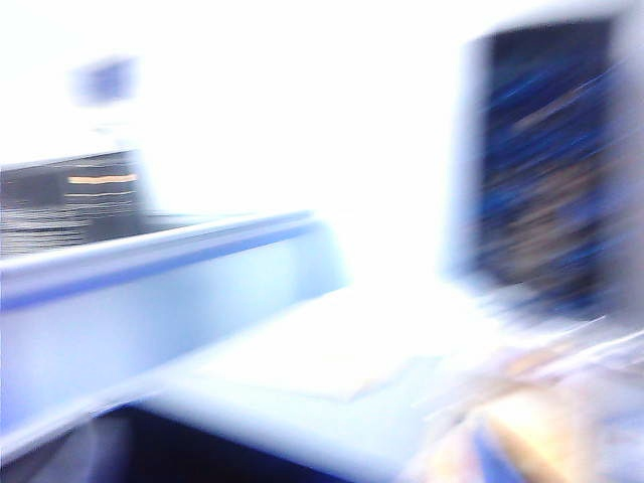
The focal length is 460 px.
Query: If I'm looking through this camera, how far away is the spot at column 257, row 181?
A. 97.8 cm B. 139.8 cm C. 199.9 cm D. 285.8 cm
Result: A
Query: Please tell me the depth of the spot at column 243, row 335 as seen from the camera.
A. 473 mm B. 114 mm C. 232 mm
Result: A
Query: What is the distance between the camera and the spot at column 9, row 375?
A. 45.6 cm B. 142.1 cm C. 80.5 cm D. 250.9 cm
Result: A
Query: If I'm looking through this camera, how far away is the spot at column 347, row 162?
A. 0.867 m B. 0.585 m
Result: A
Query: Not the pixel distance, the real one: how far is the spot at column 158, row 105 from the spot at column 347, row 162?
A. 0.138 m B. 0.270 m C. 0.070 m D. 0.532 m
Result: D
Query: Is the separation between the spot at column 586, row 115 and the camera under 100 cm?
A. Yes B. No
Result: A
